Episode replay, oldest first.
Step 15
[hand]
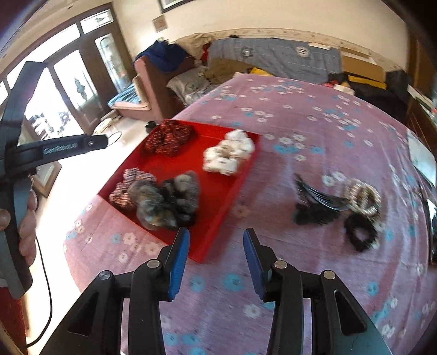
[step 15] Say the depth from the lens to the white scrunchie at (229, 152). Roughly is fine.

Approximately 0.28 meters

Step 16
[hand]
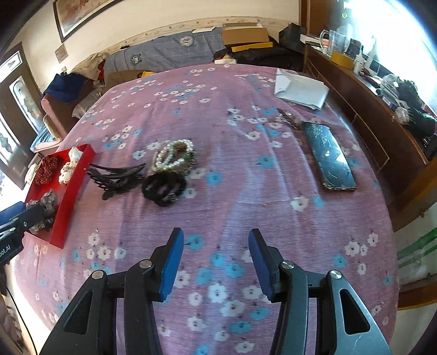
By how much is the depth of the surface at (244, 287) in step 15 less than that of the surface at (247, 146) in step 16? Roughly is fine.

0.10 meters

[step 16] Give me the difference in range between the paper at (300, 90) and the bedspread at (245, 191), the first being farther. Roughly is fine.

Approximately 0.13 meters

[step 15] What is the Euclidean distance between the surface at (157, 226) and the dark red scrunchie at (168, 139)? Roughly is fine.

Approximately 0.19 meters

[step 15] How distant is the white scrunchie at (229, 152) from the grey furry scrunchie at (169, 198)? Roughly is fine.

Approximately 0.13 meters

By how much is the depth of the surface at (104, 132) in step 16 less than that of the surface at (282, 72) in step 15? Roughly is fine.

0.80 meters

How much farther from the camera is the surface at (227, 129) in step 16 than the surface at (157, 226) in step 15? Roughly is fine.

0.09 meters

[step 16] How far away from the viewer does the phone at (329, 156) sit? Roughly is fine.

Approximately 0.24 meters

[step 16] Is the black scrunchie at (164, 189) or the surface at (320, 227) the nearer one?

The surface at (320, 227)

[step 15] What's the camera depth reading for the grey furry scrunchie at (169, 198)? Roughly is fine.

Approximately 0.22 meters

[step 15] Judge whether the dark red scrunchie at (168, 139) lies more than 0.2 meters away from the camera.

Yes

